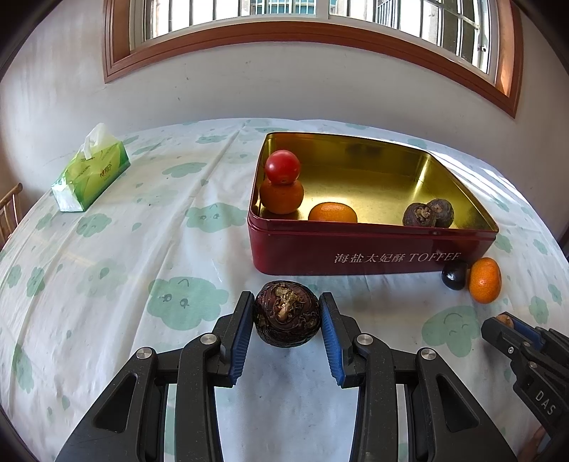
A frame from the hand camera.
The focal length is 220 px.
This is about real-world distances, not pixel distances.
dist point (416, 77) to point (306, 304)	70.2 centimetres
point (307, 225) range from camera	13.0 centimetres
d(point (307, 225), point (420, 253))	9.5 centimetres
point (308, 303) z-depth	10.6 centimetres
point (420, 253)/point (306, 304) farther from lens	point (420, 253)
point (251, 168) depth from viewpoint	28.0 centimetres
